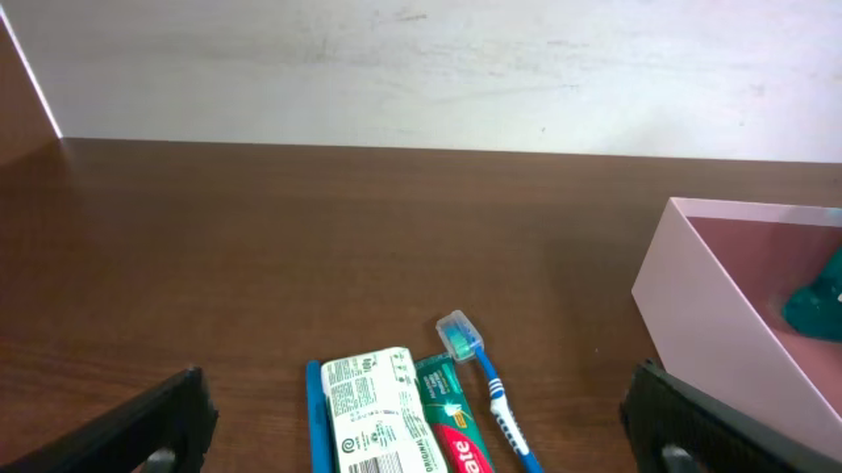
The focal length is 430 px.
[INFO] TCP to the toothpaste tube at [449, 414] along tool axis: 0.11 m
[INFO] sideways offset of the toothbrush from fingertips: right 0.03 m
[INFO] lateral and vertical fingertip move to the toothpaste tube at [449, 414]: right 0.02 m and down 0.13 m
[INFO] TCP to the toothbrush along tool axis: 0.17 m
